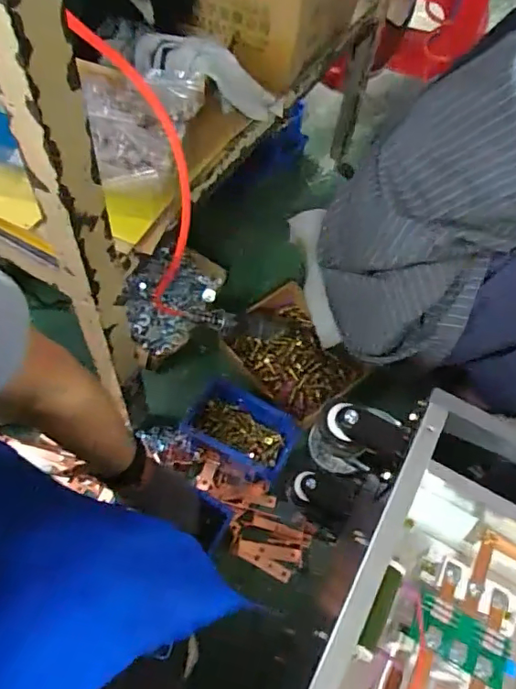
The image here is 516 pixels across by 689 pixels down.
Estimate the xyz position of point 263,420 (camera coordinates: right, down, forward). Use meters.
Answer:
(0.008, 0.118, 0.807)

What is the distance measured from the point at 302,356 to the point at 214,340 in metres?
0.154

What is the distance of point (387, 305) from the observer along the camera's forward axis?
65.5 cm

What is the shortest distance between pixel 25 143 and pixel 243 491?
548 mm

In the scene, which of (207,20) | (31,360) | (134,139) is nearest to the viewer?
(31,360)

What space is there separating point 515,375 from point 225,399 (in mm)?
413

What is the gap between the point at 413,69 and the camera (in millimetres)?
1266

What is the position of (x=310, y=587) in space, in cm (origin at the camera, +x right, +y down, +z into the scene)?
(7.2, 33.4, 71.1)

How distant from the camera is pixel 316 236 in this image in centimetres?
95.3

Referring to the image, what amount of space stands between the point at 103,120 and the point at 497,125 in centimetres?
39.3

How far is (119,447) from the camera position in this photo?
524 mm

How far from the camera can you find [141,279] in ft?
2.985

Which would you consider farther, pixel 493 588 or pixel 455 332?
pixel 455 332

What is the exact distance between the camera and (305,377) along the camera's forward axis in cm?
88.3

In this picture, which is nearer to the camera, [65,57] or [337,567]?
[65,57]

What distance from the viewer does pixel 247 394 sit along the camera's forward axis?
80.9cm

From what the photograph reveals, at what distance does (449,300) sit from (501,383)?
0.116 m

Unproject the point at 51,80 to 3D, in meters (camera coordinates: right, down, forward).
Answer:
(-0.135, -0.172, 0.338)

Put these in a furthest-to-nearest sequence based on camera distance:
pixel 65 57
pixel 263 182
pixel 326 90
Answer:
1. pixel 326 90
2. pixel 263 182
3. pixel 65 57

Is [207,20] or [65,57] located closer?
[65,57]

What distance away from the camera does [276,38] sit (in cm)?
69.0

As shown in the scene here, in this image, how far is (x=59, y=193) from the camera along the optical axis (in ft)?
1.347

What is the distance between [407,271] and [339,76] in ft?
3.092
